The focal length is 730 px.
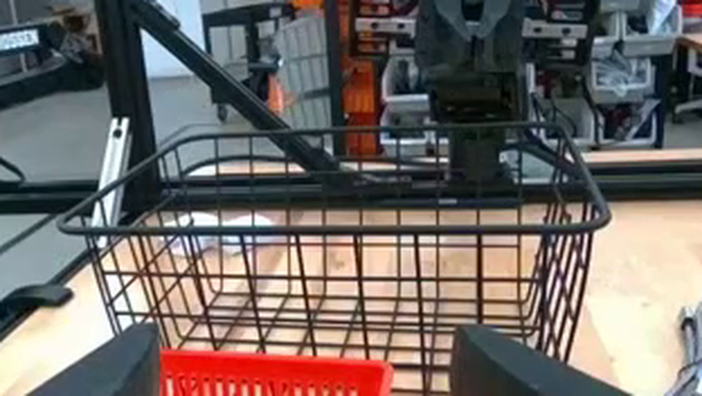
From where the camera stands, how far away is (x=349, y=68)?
2.643m

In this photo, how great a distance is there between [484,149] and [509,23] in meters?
0.192

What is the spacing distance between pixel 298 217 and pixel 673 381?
1.328ft

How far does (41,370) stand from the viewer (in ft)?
1.582

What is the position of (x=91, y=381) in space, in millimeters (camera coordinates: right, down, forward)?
(-29, 21, 78)

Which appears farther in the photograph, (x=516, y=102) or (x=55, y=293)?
(x=516, y=102)

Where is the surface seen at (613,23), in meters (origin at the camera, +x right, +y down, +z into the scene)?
(0.718, -0.485, 2.194)

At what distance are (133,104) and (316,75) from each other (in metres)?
1.976

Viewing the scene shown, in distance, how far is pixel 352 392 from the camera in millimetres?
359

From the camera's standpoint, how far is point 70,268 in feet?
2.163

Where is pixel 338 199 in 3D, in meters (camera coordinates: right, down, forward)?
(-0.015, 0.002, 0.764)

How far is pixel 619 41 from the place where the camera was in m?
2.198

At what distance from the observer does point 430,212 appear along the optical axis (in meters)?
0.746

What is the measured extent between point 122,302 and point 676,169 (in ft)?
1.791

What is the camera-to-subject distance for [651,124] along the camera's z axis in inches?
90.19

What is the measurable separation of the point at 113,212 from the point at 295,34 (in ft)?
6.715

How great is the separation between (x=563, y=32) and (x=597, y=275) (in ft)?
0.606

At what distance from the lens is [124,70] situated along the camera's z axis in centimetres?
73.5

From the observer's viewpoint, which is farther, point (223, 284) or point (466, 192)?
point (466, 192)

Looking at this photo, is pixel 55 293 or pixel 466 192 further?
pixel 466 192

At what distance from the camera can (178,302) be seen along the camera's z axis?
1.883ft
